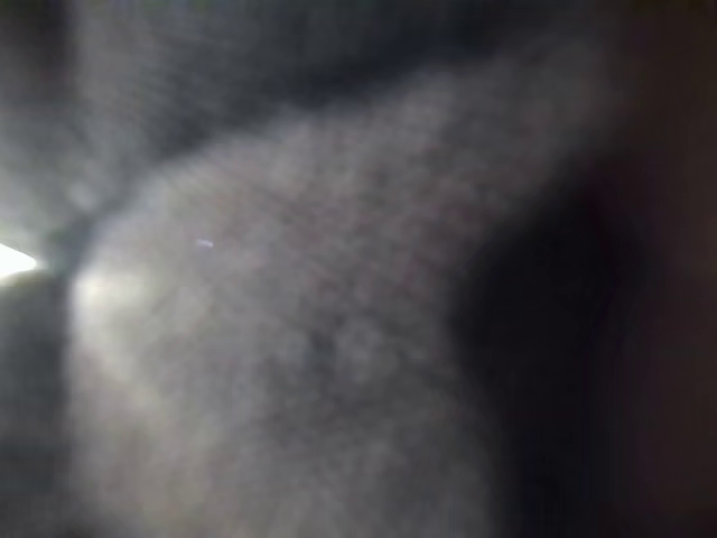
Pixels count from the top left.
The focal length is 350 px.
Query: i need the depth for pixel <207, 506>
Result: 7.4 cm
Query: For the log: distance between pixel <207, 506> and pixel <289, 517>?
Result: 1.9 cm
Query: Work out how far pixel <159, 71> is from the camera's viewpoint.
Result: 7.3 cm
Query: How far back from the lens is pixel <317, 397>?
Result: 7.0 cm
Query: Work out how far pixel <240, 502> is from the camera's viewpoint.
Result: 7.2 cm
Query: Is the separation between pixel <289, 517> and the camera under 16 cm?
Result: Yes
Query: What's the camera depth reading for pixel <180, 484>?
Result: 7.8 cm
